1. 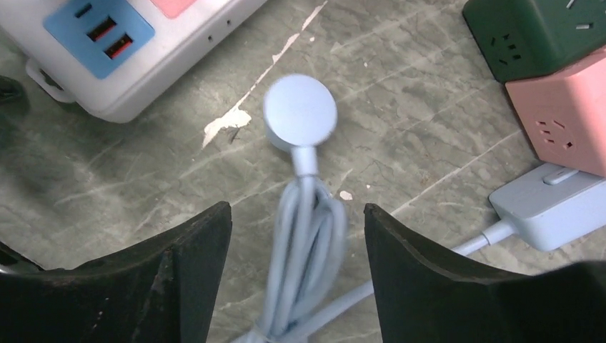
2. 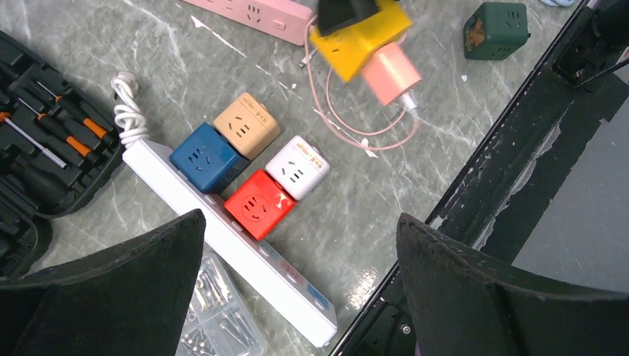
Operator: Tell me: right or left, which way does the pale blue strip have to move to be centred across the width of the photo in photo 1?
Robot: Left.
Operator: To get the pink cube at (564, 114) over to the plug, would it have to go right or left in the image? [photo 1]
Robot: Left.
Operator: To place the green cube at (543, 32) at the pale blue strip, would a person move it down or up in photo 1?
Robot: Down.
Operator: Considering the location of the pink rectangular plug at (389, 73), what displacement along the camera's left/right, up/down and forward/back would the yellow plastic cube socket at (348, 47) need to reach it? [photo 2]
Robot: Right 3.6 cm, then down 2.3 cm, then back 0.1 cm.
